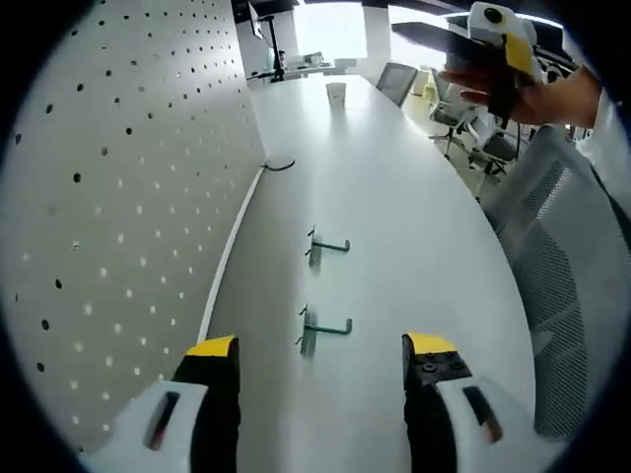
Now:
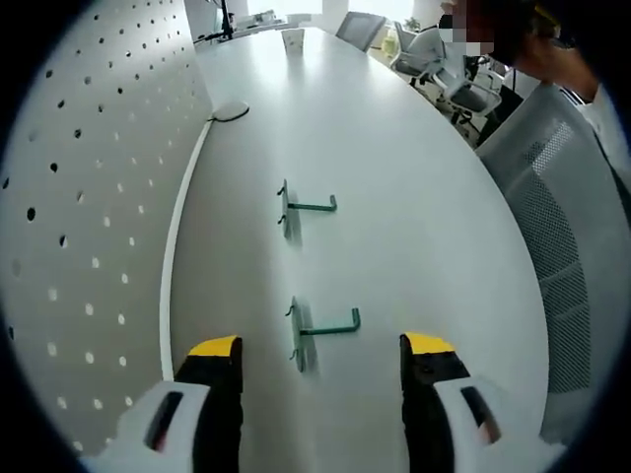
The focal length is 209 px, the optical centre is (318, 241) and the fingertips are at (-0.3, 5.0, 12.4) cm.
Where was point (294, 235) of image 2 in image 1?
[316, 264]
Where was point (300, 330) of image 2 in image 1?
[306, 325]
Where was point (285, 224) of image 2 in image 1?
[310, 256]
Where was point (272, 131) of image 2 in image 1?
[312, 181]
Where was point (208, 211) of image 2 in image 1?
[254, 240]
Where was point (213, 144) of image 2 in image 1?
[263, 189]
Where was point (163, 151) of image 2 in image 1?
[211, 185]
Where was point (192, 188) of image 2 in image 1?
[243, 225]
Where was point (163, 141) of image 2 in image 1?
[211, 176]
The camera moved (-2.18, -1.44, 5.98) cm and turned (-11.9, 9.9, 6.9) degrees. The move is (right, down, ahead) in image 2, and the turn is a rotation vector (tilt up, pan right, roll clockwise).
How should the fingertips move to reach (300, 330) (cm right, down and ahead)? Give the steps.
Match in image 1: (306, 325)
Lens distortion: small
Corrected for the turn = (306, 325) rotated by (11.9, -9.9, -6.9) degrees = (278, 282)
Parallax in y = 282 - 330 = -48 px
Pixels from centre = 282 - 241 = 41 px
Depth = (focal length × move down - pixels from centre × move ahead) / parallax = (209 × (-1.44) - 41 × 5.98) / (-48) = (-300.96 - 245.18) / (-48) = -546.14 / (-48) = 11.4 cm
Right of the camera ≈ -1.0 cm
Down from the camera ≈ 5.2 cm
From the fingertips = (right, down, depth) - fingertips = (-1.0, 5.2, 11.4) - (-0.3, 5.0, 12.4) = (-0.7, 0.2, -1.0) cm
If I closed now, would that point be between the fingertips? yes
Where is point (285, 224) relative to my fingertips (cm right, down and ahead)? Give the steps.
Match in image 1: (310, 256)
Lens distortion: small
Corrected for the turn = (310, 256) rotated by (11.9, -9.9, -6.9) degrees = (272, 215)
Parallax in x = 272 - 285 = -13 px
Pixels from centre = 272 - 318 = -46 px
Depth = (focal length × move right - pixels from centre × move ahead) / parallax = (209 × (-2.18) - (-46) × 5.98) / (-13) = (-455.62 - (-275.08)) / (-13) = -180.54 / (-13) = 13.9 cm
Right of the camera = (x - centre x) × depth / focal length = (285 - 318) × 13.9 / 209 = -2.2 cm
Down from the camera = (y - centre y) × depth / focal length = (224 - 241) × 13.9 / 209 = -1.1 cm
From the fingertips = (right, down, depth) - fingertips = (-2.2, -1.1, 13.9) - (-0.3, 5.0, 12.4) = (-1.9, -6.1, 1.5) cm
If I closed now, would that point be between the fingertips? no
